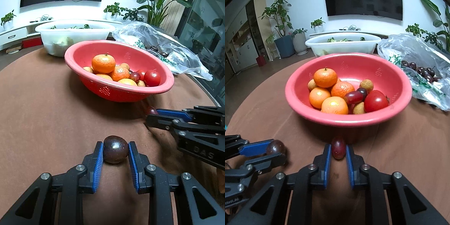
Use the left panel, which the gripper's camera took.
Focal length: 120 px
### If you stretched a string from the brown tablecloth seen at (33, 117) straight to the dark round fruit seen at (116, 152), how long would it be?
A string stretched from the brown tablecloth seen at (33, 117) to the dark round fruit seen at (116, 152) would measure 12.4 cm.

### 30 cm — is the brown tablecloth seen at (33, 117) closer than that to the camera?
yes

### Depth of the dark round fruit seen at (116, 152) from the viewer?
The camera is separated from the dark round fruit seen at (116, 152) by 10.6 cm.

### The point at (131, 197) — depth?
Seen from the camera, the point at (131, 197) lies at a depth of 10.1 cm.

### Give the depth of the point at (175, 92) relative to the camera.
The point at (175, 92) lies at roughly 26.5 cm from the camera.

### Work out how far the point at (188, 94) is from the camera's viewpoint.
In this image, the depth of the point at (188, 94) is roughly 27.7 cm.

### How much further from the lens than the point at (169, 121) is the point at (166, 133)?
The front-to-back separation from the point at (169, 121) back to the point at (166, 133) is 3.9 cm.

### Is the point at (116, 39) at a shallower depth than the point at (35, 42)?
yes

